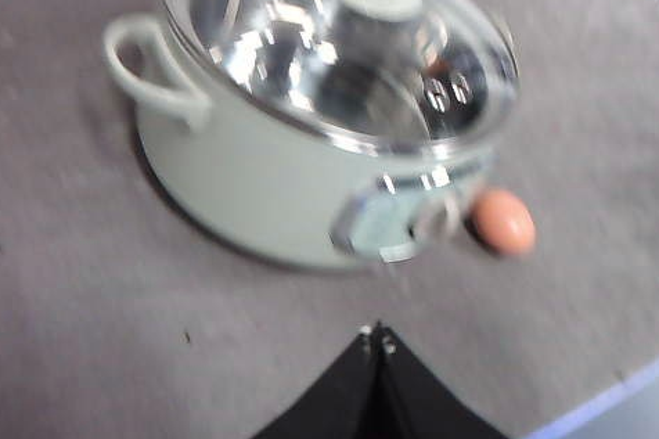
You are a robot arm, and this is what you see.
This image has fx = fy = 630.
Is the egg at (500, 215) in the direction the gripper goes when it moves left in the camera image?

No.

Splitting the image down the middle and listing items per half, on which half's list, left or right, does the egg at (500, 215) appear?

Right.

